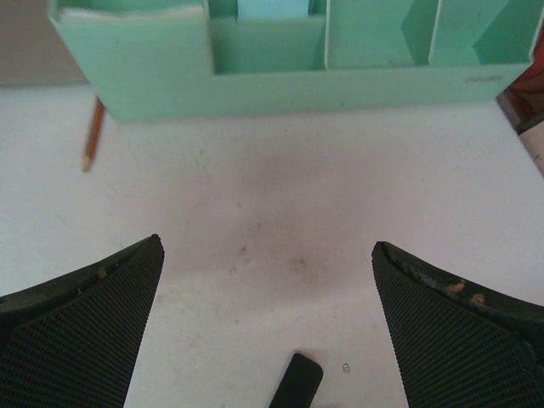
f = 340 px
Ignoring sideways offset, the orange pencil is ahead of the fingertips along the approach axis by 0.121 meters.
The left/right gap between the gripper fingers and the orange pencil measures 0.136 meters to the left.
